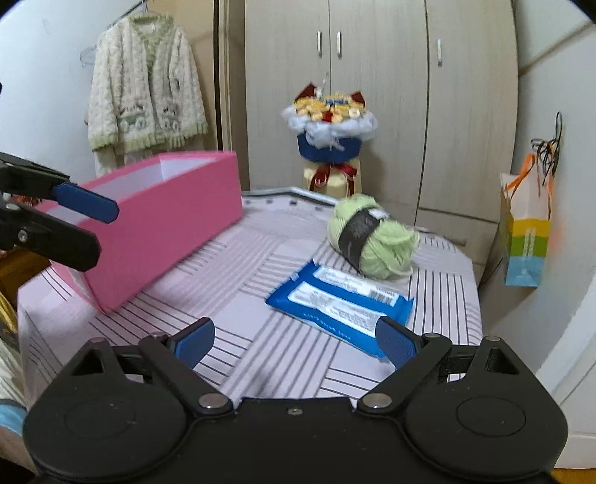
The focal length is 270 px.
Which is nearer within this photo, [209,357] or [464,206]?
[209,357]

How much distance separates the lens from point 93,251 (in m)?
0.103

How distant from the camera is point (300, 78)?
88.9 cm

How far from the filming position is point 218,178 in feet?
1.268

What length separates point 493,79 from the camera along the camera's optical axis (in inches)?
24.48

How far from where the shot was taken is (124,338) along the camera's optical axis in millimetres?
233

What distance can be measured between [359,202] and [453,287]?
0.537 feet

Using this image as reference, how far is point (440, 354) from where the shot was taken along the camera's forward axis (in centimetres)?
7.7

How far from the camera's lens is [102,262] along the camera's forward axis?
0.239m

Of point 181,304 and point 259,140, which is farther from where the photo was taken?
point 259,140

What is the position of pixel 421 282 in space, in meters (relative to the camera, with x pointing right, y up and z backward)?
(0.159, -0.030, -0.322)

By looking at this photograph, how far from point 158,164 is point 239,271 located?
0.329 meters

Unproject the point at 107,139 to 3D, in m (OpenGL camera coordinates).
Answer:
(-0.717, 0.461, -0.818)

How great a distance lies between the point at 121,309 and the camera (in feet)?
0.883

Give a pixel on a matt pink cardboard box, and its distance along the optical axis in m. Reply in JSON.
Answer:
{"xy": [163, 227], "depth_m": 0.310}

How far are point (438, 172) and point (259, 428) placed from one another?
104.7 cm

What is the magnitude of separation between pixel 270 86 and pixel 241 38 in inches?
18.15

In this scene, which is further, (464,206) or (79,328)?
(464,206)
